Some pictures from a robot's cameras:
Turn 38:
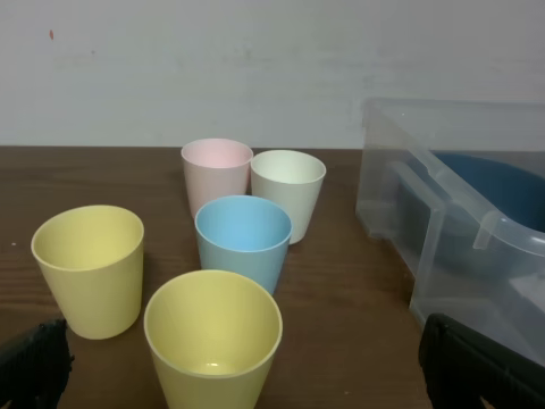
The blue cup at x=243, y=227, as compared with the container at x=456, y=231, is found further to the left in the image.
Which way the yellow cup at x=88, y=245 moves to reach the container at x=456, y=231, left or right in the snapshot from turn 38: right.
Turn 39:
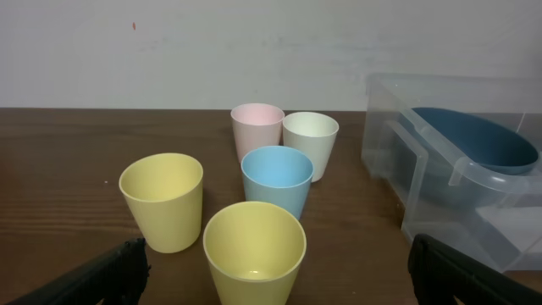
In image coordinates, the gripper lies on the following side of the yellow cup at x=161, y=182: right.
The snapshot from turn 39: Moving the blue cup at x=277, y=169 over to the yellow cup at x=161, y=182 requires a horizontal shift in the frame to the left.
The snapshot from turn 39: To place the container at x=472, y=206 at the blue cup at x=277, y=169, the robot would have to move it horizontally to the left in the image.
